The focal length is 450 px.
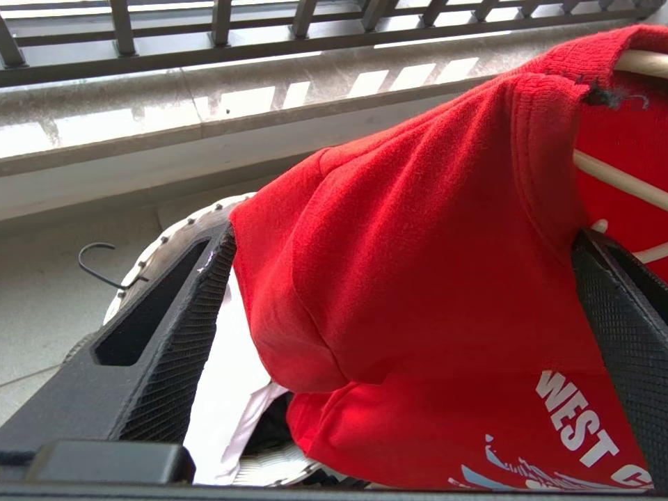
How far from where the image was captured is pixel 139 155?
709mm

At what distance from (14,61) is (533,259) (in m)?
0.67

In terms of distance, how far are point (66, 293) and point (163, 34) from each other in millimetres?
475

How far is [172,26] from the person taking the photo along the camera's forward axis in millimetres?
649

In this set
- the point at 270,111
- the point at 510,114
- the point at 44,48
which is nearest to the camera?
the point at 510,114

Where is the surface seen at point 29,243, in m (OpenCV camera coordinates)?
(-0.528, -0.012, 0.822)

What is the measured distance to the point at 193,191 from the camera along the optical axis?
92.4cm

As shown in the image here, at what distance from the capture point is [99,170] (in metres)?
0.71

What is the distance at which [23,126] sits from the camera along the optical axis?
0.61 m

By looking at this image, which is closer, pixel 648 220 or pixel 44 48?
pixel 648 220

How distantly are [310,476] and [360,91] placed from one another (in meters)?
0.62

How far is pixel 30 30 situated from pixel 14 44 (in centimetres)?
3.9

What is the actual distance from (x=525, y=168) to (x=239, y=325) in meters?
0.52

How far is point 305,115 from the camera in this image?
0.78m

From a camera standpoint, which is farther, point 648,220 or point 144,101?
point 144,101

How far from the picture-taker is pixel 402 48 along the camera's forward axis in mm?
861

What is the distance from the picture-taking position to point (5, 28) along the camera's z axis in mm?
533

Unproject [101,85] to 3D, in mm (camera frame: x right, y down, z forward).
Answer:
(-323, -230, 653)

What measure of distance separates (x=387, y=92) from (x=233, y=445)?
63.3 cm

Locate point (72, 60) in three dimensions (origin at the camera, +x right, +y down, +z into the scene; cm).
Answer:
(-32.9, -23.9, 59.4)

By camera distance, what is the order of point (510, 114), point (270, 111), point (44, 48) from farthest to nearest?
1. point (270, 111)
2. point (44, 48)
3. point (510, 114)

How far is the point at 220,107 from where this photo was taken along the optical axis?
709mm

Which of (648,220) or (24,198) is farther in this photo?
(24,198)
